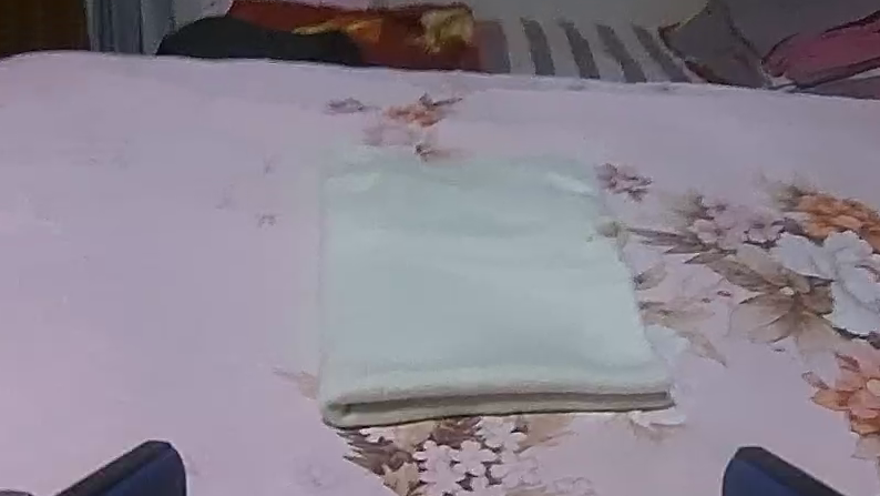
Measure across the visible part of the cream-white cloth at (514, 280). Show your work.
True span: about 18.3 cm
Opposite edges: (322, 292), (629, 273)
Apparent span = sqrt((629 - 322)^2 + (292 - 273)^2) = 308 px
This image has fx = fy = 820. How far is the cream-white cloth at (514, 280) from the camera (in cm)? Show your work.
Depth = focal length * true span / apparent span = 820 * 18.3 / 308 = 48.7 cm
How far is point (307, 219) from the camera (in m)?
0.590
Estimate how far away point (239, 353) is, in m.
0.451
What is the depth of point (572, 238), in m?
0.520
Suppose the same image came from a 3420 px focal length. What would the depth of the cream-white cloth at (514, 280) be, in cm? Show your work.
Depth = focal length * true span / apparent span = 3420 * 18.3 / 308 = 203.2 cm
